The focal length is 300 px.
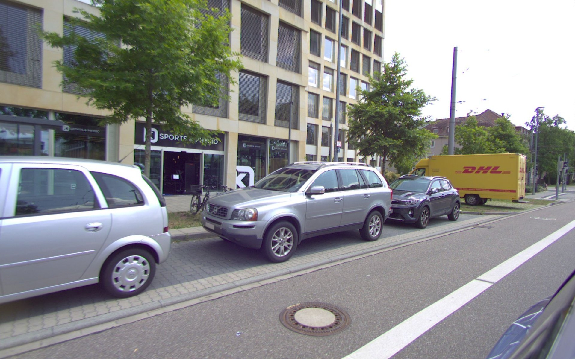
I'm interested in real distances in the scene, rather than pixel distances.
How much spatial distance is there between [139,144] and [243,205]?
11304mm

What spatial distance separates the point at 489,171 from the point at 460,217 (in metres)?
6.82

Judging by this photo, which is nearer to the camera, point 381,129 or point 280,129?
point 381,129

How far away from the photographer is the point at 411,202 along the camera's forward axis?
8733 millimetres

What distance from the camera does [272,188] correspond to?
5.79 m

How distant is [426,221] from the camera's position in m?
8.87

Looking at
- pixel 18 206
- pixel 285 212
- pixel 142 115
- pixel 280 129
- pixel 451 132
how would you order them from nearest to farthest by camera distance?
pixel 18 206
pixel 285 212
pixel 142 115
pixel 280 129
pixel 451 132

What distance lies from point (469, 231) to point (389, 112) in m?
7.73

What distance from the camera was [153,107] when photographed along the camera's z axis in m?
8.42

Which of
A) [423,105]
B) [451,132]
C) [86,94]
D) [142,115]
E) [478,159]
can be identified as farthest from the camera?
[451,132]

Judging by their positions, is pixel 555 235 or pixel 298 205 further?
pixel 555 235

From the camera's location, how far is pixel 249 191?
223 inches

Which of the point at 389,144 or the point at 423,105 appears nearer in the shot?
the point at 389,144

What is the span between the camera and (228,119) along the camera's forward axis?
16919 mm

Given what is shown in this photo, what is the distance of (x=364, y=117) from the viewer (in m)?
15.4

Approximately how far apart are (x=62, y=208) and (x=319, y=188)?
12.6 ft

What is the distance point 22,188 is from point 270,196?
3.26 m

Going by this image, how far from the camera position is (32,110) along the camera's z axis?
461 inches

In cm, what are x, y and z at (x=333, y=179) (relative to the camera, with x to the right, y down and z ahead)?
(108, 7, 643)

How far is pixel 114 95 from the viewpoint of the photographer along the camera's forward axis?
6801 mm

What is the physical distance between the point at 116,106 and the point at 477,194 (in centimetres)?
1766

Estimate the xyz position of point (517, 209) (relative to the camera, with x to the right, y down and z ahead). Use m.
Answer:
(11.60, 1.58, 14.74)

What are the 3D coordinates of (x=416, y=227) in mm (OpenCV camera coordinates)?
(3956, 1466, 8863)
